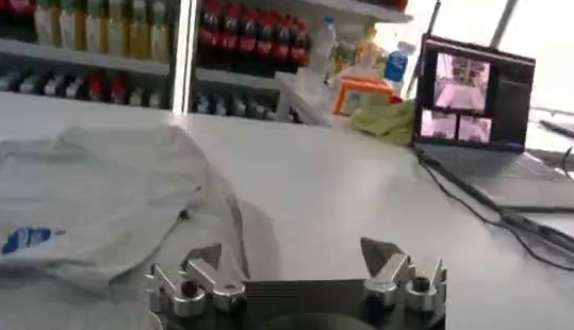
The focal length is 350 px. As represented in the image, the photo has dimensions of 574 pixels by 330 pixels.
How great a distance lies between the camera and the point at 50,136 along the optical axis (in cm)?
48.0

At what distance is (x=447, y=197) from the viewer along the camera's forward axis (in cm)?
58.9

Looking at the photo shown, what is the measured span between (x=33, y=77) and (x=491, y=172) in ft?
5.088

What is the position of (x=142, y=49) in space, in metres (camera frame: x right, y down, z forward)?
(-0.530, -0.421, 1.291)

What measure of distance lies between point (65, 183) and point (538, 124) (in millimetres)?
1748

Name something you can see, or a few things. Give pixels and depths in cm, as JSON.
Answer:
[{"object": "shirt", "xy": [68, 203], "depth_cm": 35.8}]

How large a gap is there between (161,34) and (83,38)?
0.263m

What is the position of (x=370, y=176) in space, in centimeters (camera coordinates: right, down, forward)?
(14.1, 1.9, 60.0)

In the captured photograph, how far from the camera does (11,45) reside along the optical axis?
3.778 ft

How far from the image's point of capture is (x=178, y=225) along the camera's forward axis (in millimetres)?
366

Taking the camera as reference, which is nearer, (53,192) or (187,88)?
(53,192)

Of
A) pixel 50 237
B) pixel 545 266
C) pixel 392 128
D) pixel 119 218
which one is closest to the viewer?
pixel 50 237

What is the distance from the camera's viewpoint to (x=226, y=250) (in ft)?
1.122

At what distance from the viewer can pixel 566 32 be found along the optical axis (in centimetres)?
252.1

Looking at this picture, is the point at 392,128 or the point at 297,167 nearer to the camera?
the point at 297,167

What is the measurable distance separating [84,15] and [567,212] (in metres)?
1.470

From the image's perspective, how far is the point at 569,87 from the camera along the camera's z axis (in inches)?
108.98

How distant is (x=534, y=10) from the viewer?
236.2cm
